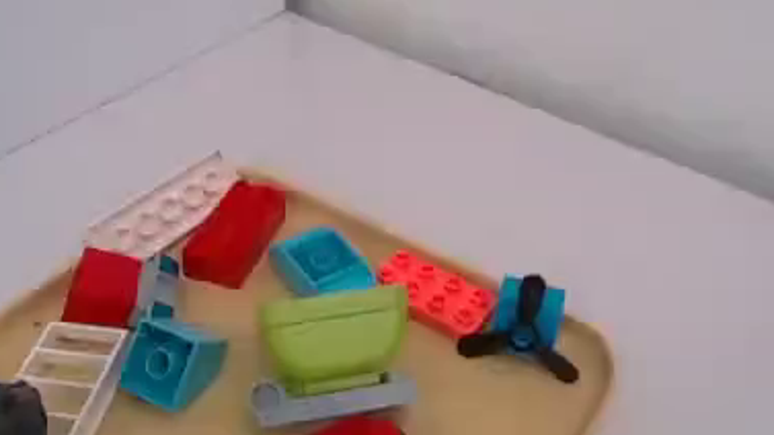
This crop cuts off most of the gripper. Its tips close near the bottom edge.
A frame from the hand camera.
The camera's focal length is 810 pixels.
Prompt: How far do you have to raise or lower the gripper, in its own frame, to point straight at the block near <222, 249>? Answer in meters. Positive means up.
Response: -0.168

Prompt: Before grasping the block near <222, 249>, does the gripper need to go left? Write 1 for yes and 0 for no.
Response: 1

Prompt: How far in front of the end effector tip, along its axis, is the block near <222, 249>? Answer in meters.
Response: 0.282

